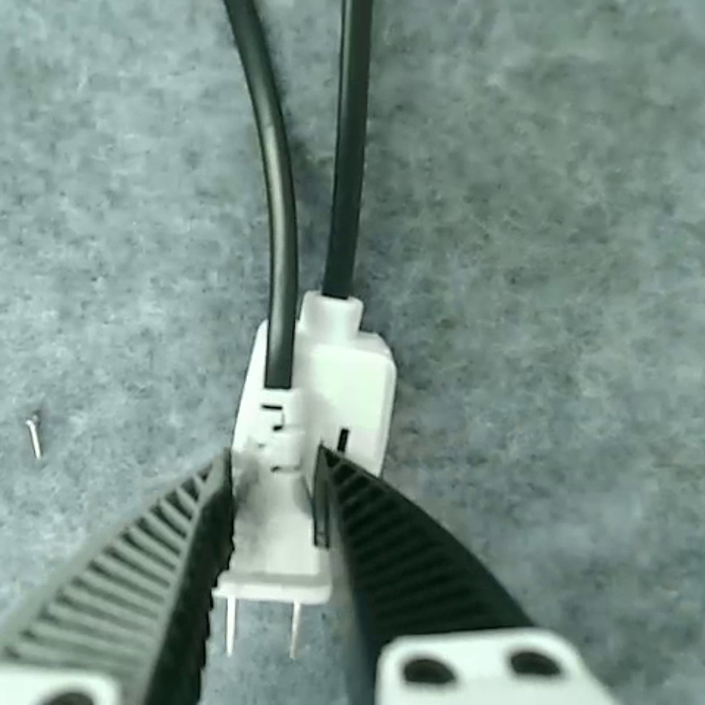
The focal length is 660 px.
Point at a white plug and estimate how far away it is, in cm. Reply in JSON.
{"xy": [337, 404], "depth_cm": 12.6}
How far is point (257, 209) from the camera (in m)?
0.13
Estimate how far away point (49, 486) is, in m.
0.15
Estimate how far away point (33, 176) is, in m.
0.13
